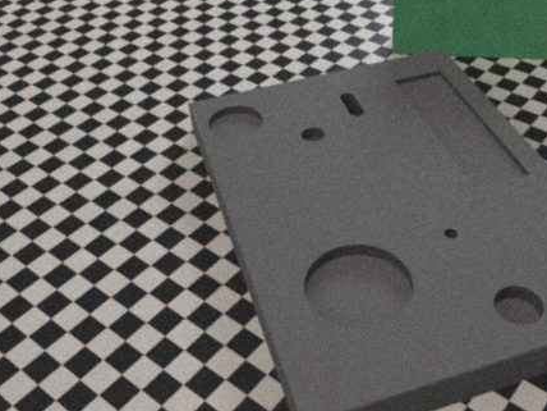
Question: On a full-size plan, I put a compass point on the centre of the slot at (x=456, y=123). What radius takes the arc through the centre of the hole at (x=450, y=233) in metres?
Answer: 0.07 metres

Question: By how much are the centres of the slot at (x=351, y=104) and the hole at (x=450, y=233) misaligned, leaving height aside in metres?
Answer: 0.10 metres

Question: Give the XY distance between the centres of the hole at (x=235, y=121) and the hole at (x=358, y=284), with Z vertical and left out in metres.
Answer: 0.12 metres

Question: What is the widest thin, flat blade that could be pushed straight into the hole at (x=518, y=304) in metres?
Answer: 0.02 metres

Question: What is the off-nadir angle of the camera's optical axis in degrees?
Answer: 47°

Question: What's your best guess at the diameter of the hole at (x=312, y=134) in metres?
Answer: 0.01 metres

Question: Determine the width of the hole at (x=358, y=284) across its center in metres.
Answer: 0.04 metres

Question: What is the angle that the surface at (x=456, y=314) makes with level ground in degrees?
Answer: 0°

